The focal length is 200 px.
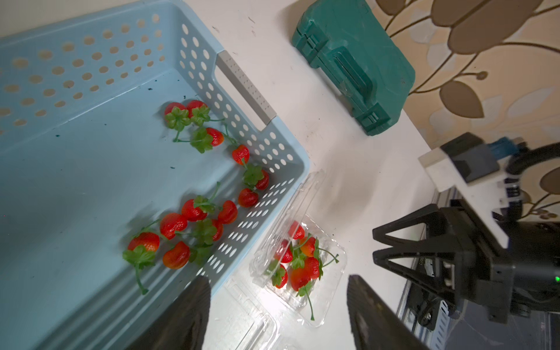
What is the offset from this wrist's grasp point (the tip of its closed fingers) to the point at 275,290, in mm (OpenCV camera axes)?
(-5, 89, 153)

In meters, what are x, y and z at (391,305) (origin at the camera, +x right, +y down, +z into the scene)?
(0.186, 0.206, 0.325)

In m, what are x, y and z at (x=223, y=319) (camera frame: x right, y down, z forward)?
(-0.062, 0.151, 0.216)

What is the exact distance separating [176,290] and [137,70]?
0.726 feet

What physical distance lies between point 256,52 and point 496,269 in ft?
1.20

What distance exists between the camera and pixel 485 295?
0.17 m

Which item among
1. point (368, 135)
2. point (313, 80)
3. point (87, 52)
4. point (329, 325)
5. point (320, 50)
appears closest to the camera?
point (87, 52)

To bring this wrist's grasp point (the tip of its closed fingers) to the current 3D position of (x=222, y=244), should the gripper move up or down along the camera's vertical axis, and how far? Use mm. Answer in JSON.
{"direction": "down", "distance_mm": 22}

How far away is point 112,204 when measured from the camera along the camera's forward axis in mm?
194

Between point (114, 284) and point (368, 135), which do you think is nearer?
point (114, 284)

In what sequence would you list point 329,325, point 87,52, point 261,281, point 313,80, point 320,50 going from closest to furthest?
point 87,52, point 261,281, point 329,325, point 320,50, point 313,80

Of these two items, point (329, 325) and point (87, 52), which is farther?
point (329, 325)

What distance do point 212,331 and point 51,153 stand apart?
0.746 feet

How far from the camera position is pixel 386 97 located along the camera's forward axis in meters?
0.35

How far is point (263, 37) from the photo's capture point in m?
0.33

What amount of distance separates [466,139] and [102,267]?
35.4 cm

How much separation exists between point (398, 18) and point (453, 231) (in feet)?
1.50

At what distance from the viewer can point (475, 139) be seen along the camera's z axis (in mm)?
172

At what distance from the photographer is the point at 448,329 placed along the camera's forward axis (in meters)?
0.37

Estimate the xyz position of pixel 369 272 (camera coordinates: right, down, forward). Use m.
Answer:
(0.147, 0.151, 0.320)

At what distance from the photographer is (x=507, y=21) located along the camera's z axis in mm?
352

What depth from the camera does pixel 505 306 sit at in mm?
165

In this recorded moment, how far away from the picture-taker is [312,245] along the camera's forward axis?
0.27 m

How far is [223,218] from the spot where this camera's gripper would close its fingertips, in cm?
14.3

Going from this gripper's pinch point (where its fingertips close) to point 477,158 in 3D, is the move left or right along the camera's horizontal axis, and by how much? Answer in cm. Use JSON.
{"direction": "right", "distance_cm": 16.8}

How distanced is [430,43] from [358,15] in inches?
7.52

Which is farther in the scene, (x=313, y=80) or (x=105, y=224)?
(x=313, y=80)
